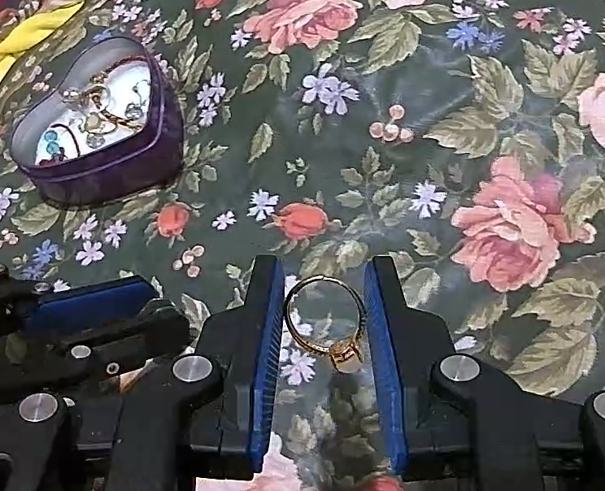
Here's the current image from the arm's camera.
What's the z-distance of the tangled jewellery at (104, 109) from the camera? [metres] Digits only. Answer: 0.257
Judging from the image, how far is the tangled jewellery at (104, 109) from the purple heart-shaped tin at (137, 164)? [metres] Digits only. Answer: 0.051
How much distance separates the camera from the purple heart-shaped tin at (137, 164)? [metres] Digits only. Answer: 0.235
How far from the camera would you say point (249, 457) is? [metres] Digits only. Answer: 0.072
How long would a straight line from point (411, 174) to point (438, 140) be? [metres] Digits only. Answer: 0.019
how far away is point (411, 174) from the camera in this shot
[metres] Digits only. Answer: 0.208
